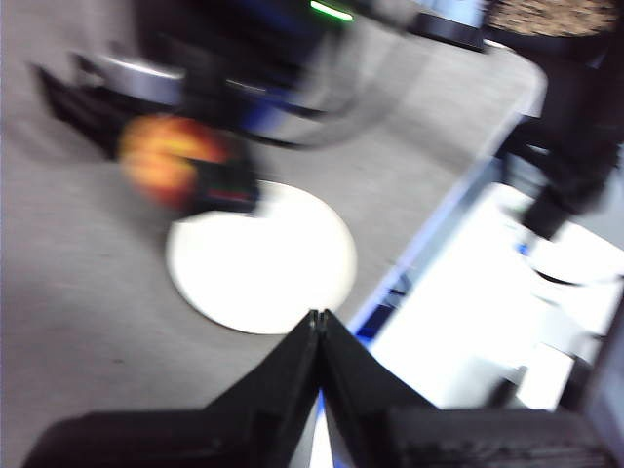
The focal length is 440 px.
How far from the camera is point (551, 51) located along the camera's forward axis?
1561mm

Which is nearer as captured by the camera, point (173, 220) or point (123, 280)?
point (123, 280)

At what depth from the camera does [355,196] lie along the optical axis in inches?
23.16

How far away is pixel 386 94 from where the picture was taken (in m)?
0.730

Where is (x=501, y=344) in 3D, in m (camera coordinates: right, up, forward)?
(0.202, -0.122, 0.493)

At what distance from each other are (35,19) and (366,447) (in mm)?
847

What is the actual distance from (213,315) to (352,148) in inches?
12.68

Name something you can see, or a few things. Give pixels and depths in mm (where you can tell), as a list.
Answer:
- plate [264,258]: 501 mm
- blurred apple [171,161]

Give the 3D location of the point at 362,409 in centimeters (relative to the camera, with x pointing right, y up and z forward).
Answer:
(0.7, -3.0, 7.7)

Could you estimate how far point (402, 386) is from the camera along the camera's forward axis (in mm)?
87

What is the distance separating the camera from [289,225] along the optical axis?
53.3 cm

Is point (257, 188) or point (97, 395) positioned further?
point (97, 395)

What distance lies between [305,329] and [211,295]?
0.365 meters

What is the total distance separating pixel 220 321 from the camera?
0.448 m

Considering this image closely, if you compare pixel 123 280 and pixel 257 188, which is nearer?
pixel 257 188

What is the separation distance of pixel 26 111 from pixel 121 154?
0.475 feet

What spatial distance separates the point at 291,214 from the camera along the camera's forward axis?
543 mm

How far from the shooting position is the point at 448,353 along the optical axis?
47.8 centimetres
